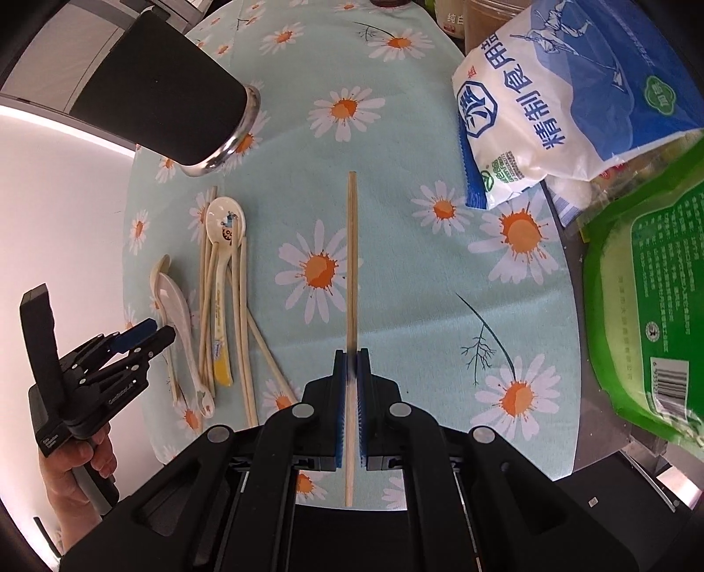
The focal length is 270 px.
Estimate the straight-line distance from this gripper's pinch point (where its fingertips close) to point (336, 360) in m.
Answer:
0.020

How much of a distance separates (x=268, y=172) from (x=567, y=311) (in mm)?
244

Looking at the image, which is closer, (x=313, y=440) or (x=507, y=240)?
(x=313, y=440)

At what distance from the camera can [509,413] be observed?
0.456 feet

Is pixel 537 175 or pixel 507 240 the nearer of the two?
pixel 537 175

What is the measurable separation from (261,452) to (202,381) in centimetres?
18.5

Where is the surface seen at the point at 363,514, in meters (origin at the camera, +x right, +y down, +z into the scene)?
(0.011, 0.181, 0.164)

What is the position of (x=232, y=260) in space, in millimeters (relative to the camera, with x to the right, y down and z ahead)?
(-90, -25, 195)

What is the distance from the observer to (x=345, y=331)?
175 mm

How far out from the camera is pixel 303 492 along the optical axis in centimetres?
18.1

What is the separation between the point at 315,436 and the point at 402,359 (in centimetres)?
10.2

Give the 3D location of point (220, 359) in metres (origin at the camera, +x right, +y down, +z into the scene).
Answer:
(-0.106, 0.055, 0.199)

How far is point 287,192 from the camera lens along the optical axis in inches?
7.62

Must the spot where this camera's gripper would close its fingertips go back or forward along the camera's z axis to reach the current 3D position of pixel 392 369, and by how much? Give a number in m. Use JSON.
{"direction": "forward", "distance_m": 0.036}

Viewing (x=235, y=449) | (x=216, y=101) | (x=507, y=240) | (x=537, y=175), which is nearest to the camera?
(x=235, y=449)

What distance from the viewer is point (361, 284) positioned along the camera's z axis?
17.3 centimetres

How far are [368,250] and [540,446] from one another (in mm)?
184

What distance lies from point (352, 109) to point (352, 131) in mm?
23

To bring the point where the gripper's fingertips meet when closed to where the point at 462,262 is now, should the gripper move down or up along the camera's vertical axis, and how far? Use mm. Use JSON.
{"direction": "up", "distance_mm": 54}

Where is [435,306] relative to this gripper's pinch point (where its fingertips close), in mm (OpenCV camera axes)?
(51, -28, 29)

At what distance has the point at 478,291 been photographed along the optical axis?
15.0 centimetres

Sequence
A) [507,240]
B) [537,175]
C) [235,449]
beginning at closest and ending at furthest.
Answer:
[235,449], [537,175], [507,240]

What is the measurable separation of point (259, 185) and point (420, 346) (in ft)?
0.573

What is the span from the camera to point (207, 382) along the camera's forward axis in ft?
0.687

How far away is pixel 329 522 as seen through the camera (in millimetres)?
174

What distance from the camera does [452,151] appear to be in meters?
0.156
